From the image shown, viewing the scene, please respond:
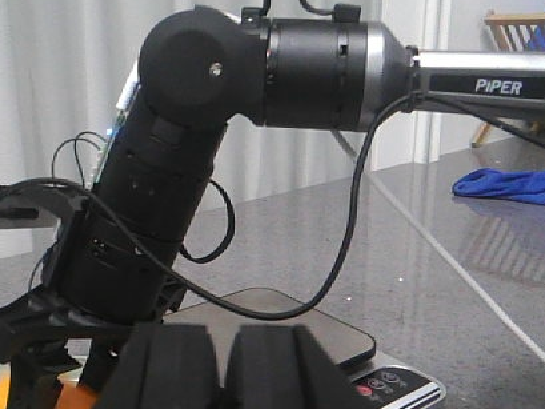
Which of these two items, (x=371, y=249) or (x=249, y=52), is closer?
(x=249, y=52)

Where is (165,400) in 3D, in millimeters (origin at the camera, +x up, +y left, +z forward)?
(-27, 14, 87)

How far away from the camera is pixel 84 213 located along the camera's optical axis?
33.2 centimetres

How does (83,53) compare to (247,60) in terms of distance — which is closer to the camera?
(247,60)

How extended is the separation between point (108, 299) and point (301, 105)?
142 mm

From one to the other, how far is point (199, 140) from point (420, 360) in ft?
0.953

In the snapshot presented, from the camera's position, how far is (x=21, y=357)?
32.8 cm

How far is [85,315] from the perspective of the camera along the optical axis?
0.335 m

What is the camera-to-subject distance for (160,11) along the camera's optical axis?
33.34 inches

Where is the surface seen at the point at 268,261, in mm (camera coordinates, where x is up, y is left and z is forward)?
(-66, 5, 749)

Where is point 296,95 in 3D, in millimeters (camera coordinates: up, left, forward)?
(56, -12, 339)

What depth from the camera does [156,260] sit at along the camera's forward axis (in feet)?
1.106

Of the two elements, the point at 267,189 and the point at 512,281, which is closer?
the point at 512,281

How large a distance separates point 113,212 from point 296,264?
0.427 meters

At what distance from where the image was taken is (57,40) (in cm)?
75.3

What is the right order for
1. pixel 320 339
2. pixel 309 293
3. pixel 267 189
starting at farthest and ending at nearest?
pixel 267 189 > pixel 309 293 > pixel 320 339

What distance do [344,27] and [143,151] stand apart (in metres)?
0.122

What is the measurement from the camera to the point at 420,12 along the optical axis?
1244 mm

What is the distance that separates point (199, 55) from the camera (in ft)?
1.037

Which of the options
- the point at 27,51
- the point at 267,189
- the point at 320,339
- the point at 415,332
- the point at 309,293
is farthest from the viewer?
the point at 267,189

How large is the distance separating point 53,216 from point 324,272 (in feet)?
1.392

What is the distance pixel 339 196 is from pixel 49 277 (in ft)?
2.357

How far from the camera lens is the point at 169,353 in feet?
0.323
